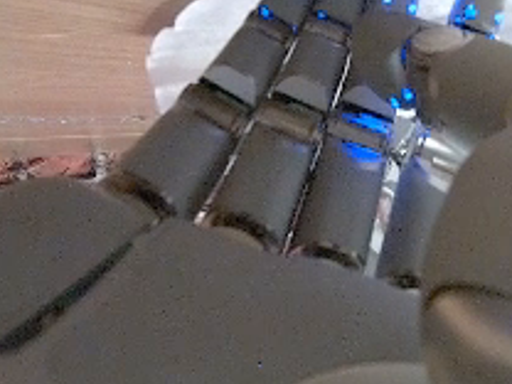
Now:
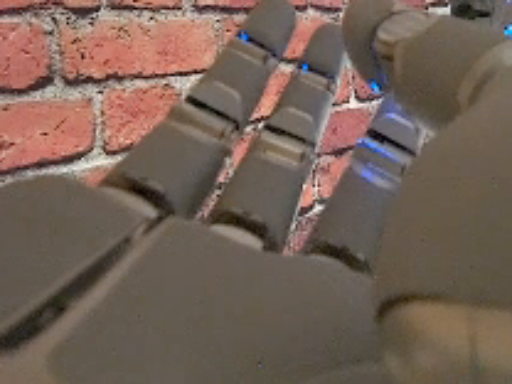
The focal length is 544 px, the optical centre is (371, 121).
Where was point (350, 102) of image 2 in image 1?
hidden
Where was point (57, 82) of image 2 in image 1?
out of view
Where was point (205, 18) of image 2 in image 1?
hidden
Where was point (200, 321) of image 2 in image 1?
on the gripper
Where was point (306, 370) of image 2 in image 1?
on the gripper
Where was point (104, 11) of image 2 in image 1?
out of view
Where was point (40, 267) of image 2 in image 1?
on the gripper
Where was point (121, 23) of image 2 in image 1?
out of view
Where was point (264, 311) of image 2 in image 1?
on the gripper
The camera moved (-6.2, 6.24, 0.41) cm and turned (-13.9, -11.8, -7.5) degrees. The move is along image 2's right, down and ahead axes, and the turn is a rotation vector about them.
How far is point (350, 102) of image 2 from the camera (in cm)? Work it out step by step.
Same point in image 1: hidden, so can't triangulate
Depth by eye ≈ 91.0 cm
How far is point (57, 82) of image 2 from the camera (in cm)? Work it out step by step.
Same point in image 1: out of view, so can't triangulate
Depth by eye ≈ 52.4 cm
